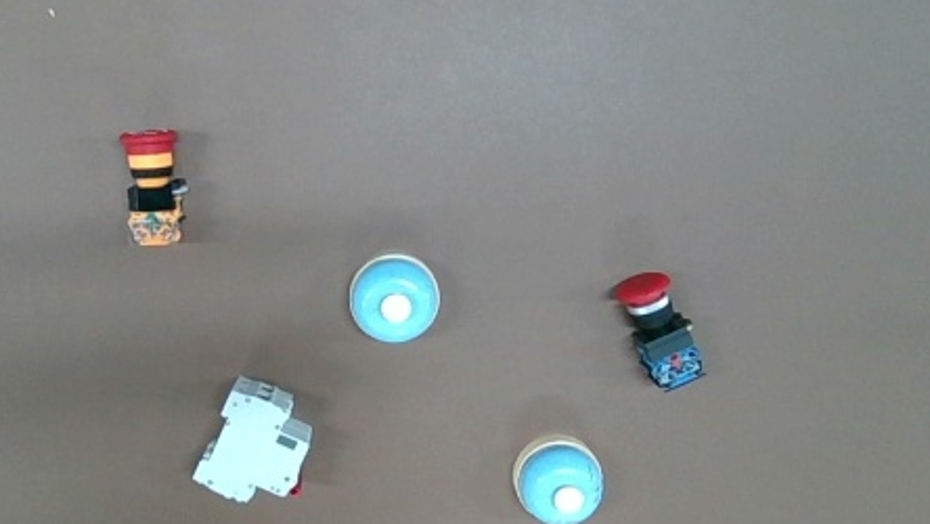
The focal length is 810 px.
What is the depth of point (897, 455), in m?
0.600
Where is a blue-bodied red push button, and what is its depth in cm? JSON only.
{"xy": [662, 330], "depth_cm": 56.1}
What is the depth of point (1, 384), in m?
0.597
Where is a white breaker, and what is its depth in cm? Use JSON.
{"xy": [256, 441], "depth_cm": 56.6}
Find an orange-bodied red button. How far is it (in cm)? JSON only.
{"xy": [151, 187], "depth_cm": 54.4}
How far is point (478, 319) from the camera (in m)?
0.587
